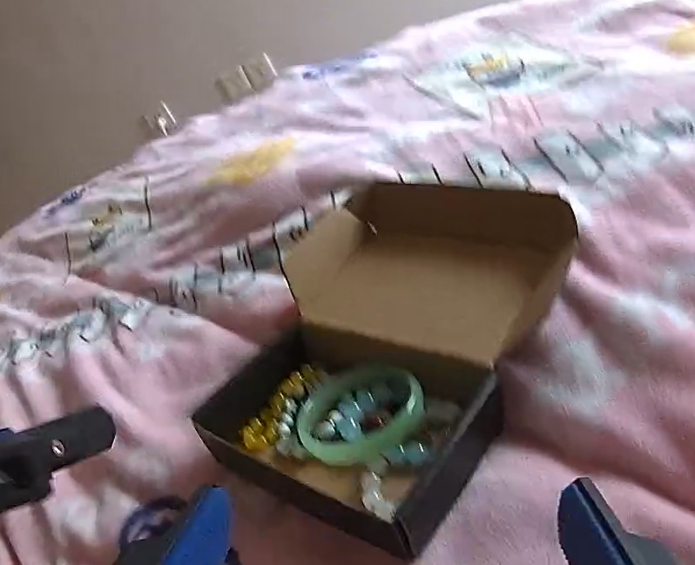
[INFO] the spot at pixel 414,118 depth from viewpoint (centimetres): 56
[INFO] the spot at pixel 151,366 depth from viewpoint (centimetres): 42
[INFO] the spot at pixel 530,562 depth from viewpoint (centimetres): 20
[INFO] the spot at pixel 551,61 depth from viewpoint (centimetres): 55
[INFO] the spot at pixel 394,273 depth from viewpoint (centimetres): 36
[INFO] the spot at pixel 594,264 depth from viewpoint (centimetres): 30
